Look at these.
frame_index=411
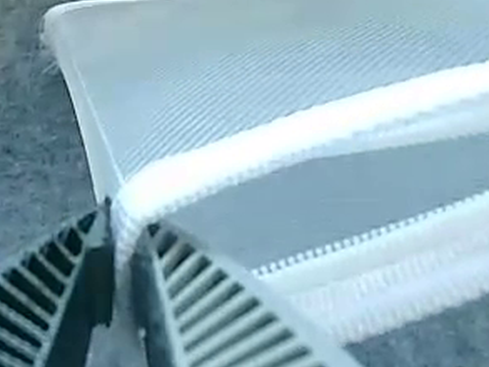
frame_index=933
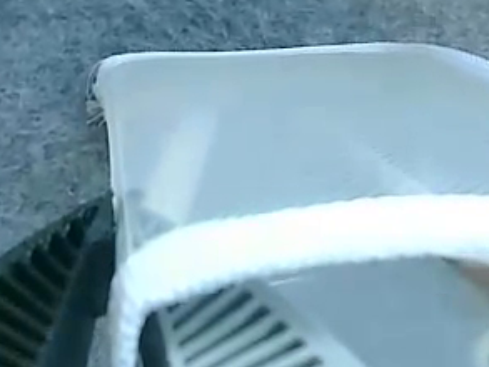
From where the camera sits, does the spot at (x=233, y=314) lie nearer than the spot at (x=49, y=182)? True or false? True
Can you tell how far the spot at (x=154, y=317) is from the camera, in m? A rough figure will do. 0.11 m
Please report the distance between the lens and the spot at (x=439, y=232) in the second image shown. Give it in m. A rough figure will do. 0.11 m
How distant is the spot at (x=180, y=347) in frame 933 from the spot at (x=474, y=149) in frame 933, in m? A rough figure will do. 0.21 m
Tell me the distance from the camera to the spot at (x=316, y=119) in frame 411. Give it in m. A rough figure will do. 0.13 m
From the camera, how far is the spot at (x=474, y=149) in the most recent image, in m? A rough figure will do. 0.29 m
